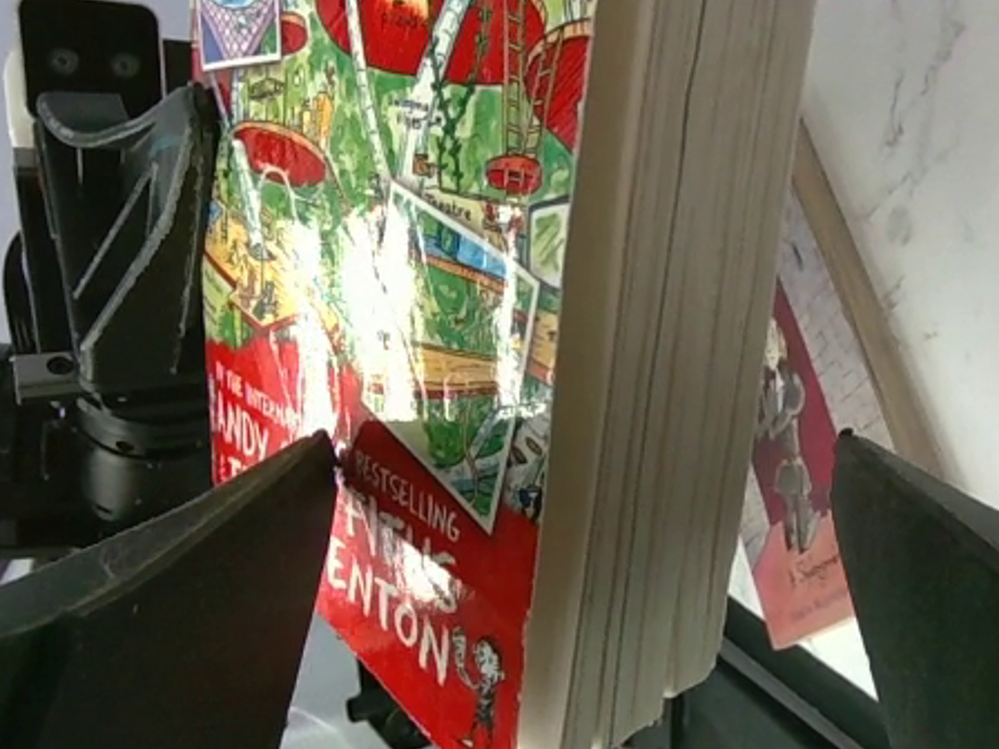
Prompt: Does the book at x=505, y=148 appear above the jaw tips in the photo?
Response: yes

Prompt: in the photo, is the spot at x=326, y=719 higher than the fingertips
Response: no

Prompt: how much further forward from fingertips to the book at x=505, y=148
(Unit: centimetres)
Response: 0.7 centimetres

